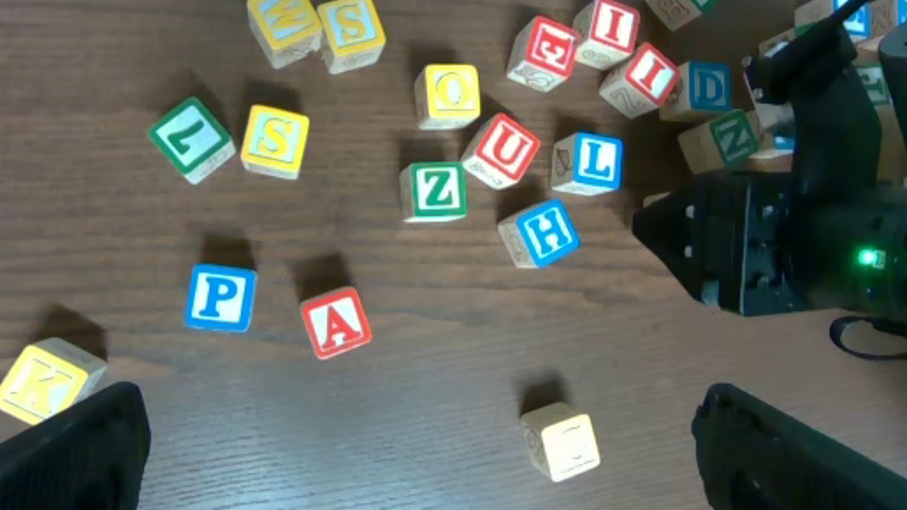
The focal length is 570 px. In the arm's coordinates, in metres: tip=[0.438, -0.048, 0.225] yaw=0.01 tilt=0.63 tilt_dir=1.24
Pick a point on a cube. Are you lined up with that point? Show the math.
Cube: at (586, 169)
Spot straight below the gripper: (321, 332)
Offset right in the picture ≈ 0.148 m
Offset up in the picture ≈ 0.092 m
Picture right, in the arm's axes = (cos(yaw), sin(yaw)) = (cos(0.01), sin(0.01)) = (1.000, 0.010)
Picture up, in the arm's axes = (-sin(yaw), cos(yaw)) = (-0.010, 1.000)
Move = offset right × picture right + offset up × picture up = 0.148 × (1.000, 0.010) + 0.092 × (-0.010, 1.000) = (0.147, 0.093) m
Target = tip + move = (0.438, -0.048) + (0.147, 0.093) = (0.585, 0.045) m
Distance to move = √(0.147² + 0.093²) = 0.174 m
Lined up (within 0.02 m)? 0.174 ≥ 0.02, so no
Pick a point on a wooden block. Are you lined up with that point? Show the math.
Wooden block: at (563, 451)
Spot straight below the gripper: (321, 332)
Offset right in the picture ≈ 0.132 m
Offset up in the picture ≈ -0.064 m
Picture right, in the arm's axes = (cos(yaw), sin(yaw)) = (cos(0.01), sin(0.01)) = (1.000, 0.010)
Picture up, in the arm's axes = (-sin(yaw), cos(yaw)) = (-0.010, 1.000)
Move = offset right × picture right + offset up × picture up = 0.132 × (1.000, 0.010) + (-0.064) × (-0.010, 1.000) = (0.133, -0.063) m
Target = tip + move = (0.438, -0.048) + (0.133, -0.063) = (0.571, -0.111) m
Distance to move = √(0.133² + (-0.063)²) = 0.147 m
Lined up (within 0.02 m)? 0.147 ≥ 0.02, so no
